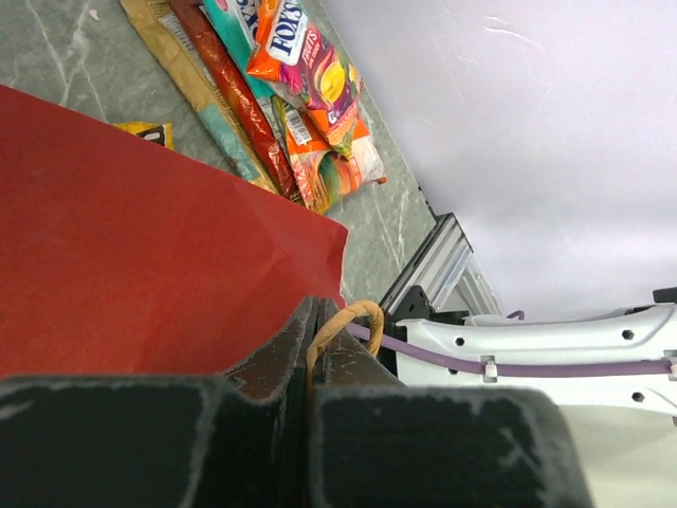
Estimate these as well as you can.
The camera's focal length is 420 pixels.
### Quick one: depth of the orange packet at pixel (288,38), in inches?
15.5 inches

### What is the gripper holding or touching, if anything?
A tan cord loop

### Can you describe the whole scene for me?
A dark gripper is at the bottom of the view, with a looped tan cord at its tips and a large red paper-like item beside it. Several colourful packets, one of them marked FOX'S, lie on a grey marbled surface. On the right there is a pale panel and a white robot arm with a purple cable running along it.

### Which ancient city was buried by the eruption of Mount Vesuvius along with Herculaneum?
Pompeii

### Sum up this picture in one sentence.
A dark robot gripper has a tan cord loop at its fingertips, above a red paper-like item and a group of colourful snack packets on a grey marbled surface.

